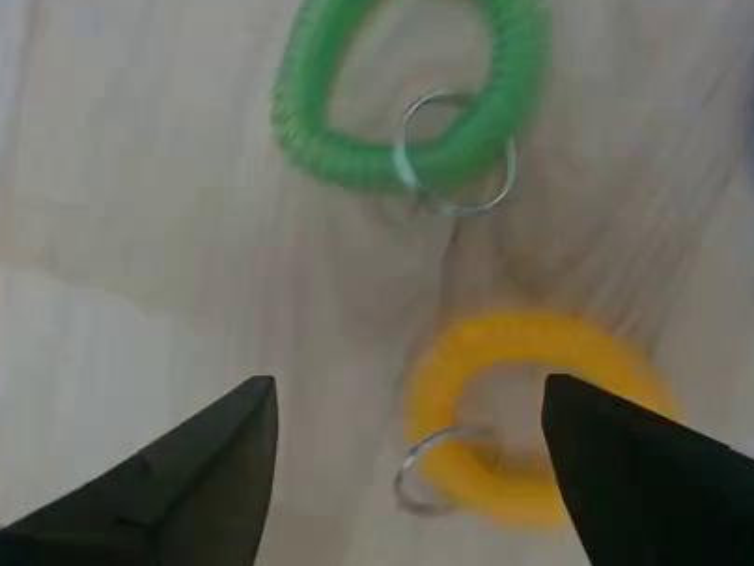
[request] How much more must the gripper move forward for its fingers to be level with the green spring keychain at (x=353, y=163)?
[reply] 2.7 centimetres
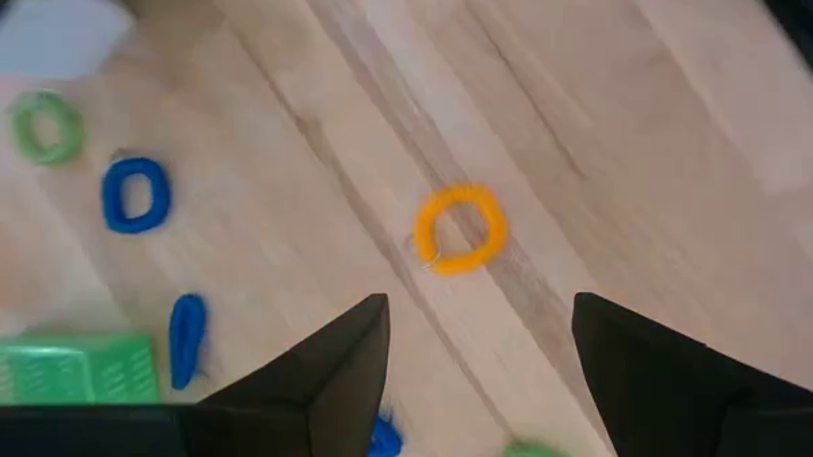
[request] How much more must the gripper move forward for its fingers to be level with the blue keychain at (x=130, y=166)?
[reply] 19.1 centimetres
